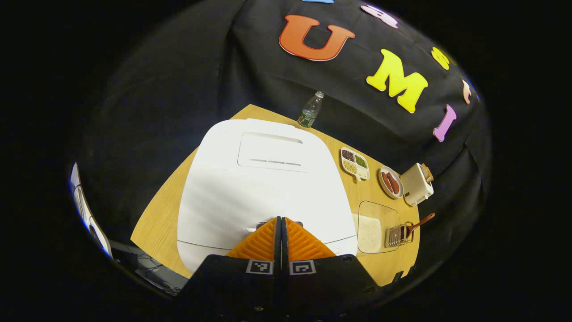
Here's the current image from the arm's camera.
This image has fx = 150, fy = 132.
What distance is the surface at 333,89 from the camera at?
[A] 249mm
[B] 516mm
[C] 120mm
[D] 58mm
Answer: B
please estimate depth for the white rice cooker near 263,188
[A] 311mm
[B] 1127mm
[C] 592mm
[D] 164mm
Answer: D
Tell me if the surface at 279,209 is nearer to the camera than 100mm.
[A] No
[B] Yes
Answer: A
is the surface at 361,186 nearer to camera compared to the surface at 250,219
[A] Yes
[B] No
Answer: B
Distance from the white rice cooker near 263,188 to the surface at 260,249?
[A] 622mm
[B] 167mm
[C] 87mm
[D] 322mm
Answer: C
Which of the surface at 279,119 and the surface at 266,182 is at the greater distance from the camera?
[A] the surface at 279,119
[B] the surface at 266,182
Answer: A
